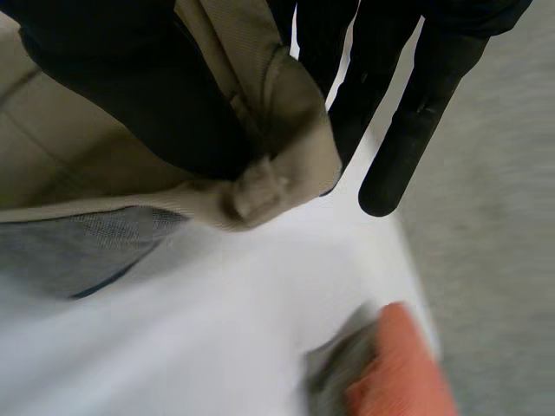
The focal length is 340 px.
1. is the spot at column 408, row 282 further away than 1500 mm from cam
No.
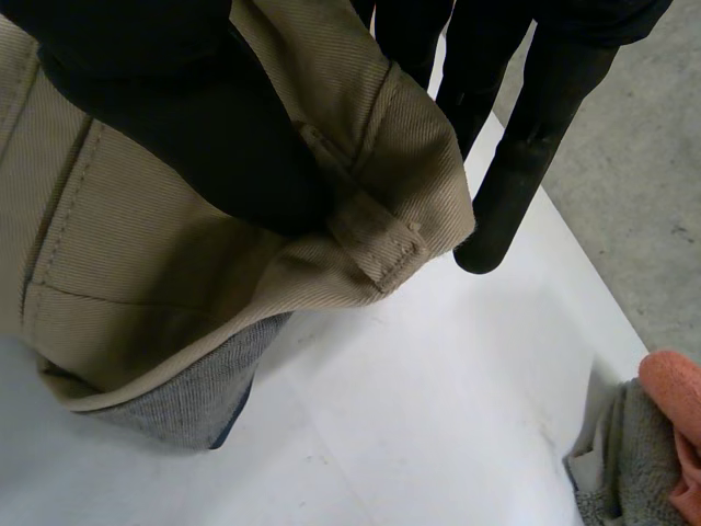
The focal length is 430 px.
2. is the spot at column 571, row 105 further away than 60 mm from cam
Yes.
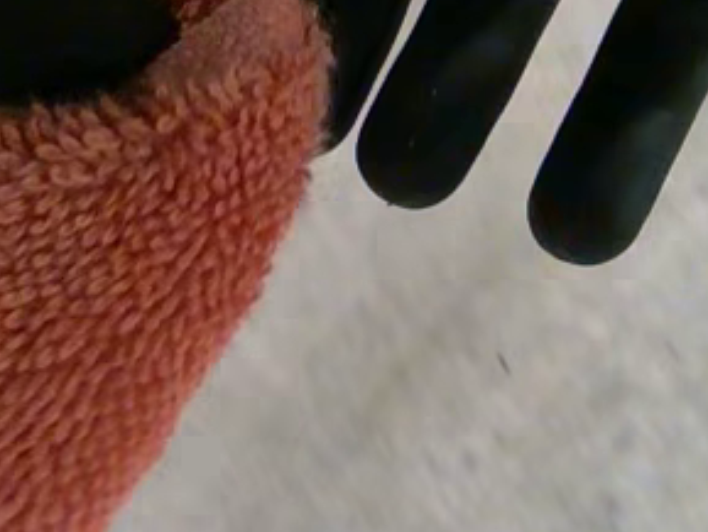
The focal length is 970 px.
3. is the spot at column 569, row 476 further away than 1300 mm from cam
No.
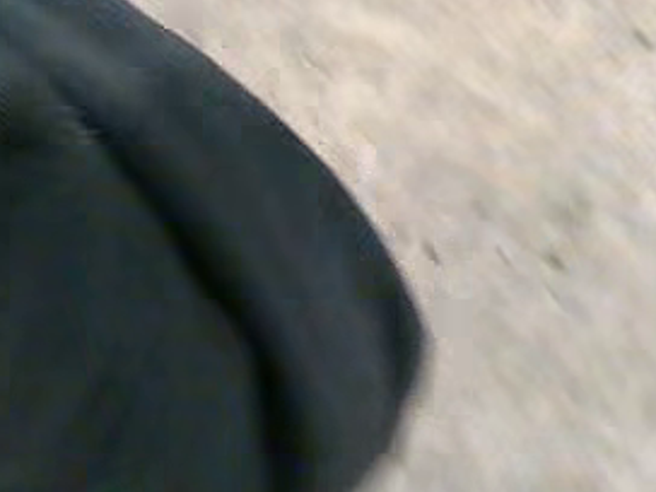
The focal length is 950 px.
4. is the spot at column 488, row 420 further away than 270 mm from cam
Yes.
